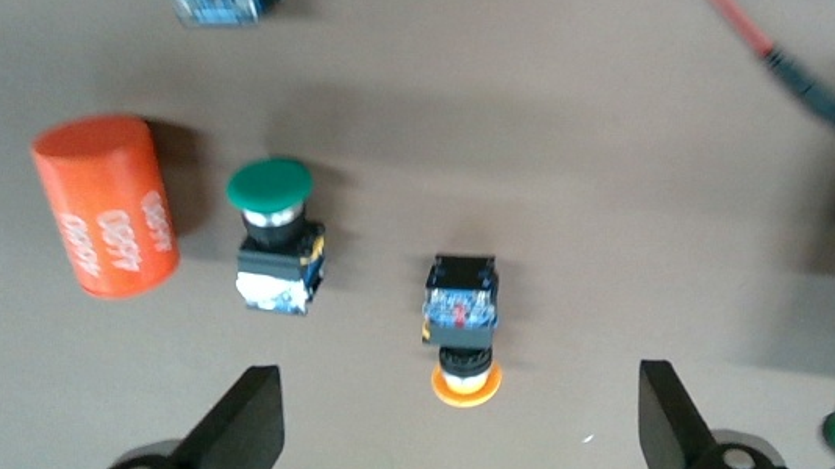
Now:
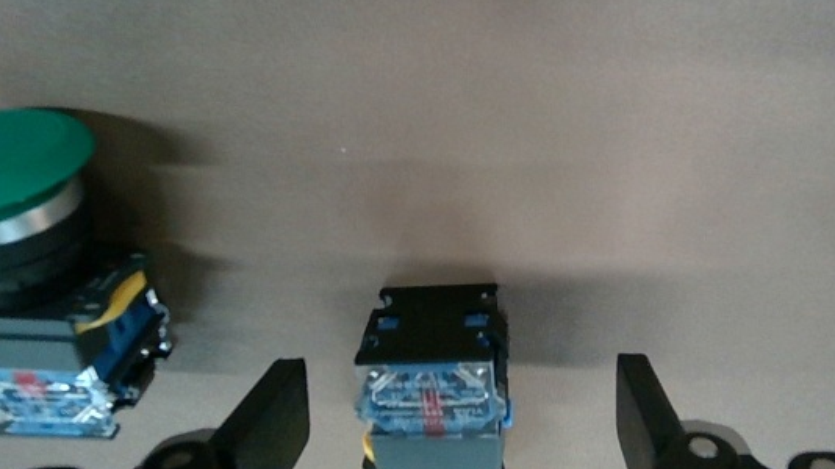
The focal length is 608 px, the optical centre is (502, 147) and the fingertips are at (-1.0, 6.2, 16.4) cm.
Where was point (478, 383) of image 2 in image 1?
[482, 302]
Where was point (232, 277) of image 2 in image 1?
[361, 242]
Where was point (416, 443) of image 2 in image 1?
[450, 329]
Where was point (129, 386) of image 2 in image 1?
[312, 292]
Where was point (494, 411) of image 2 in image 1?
[489, 316]
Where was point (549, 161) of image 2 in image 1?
[521, 198]
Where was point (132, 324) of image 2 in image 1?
[314, 262]
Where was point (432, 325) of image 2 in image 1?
[462, 273]
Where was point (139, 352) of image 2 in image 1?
[316, 276]
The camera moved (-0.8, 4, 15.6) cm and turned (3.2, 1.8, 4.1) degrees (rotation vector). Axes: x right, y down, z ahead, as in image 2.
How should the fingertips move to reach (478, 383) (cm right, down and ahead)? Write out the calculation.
In image 1: (482, 302)
Lens distortion: small
Without the rotation = (482, 302) rotated by (-3.2, -1.8, -4.1) degrees = (475, 341)
Shift in y = 341 - 383 = -42 px
Pixels from centre = 341 - 147 = 194 px
Depth = (focal length · move down - pixels from centre · move ahead) / shift = (608 · 4 - 194 · 15.6) / (-42) = (2432 - 3026.4) / (-42) = -594.4 / (-42) = 14.2 cm
Right of the camera = (x - centre x) · depth / focal length = (478 - 502) · 14.2 / 608 = -0.6 cm
Down from the camera = (y - centre y) · depth / focal length = (383 - 147) · 14.2 / 608 = 5.5 cm
From the fingertips = (right, down, depth) - fingertips = (-0.6, 5.5, 14.2) - (-1.0, 6.2, 16.4) = (0.4, -0.7, -2.2) cm
If I closed now, would that point be between the fingertips? yes
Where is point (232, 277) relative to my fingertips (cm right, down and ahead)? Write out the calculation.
In image 1: (361, 242)
Lens distortion: small
Without the rotation = (361, 242) rotated by (-3.2, -1.8, -4.1) degrees = (348, 289)
Shift in x = 348 - 232 = 116 px
Pixels from centre = 348 - 502 = -154 px
Depth = (focal length · move right - pixels from centre · move ahead) / shift = (608 · (-0.8) - (-154) · 15.6) / 116 = (-486.4 - (-2402.4)) / 116 = 1916 / 116 = 16.5 cm
Right of the camera = (x - centre x) · depth / focal length = (232 - 502) · 16.5 / 608 = -7.3 cm
Down from the camera = (y - centre y) · depth / focal length = (277 - 147) · 16.5 / 608 = 3.5 cm
From the fingertips = (right, down, depth) - fingertips = (-7.3, 3.5, 16.5) - (-1.0, 6.2, 16.4) = (-6.3, -2.7, 0.1) cm
If I closed now, would that point be between the fingertips? no
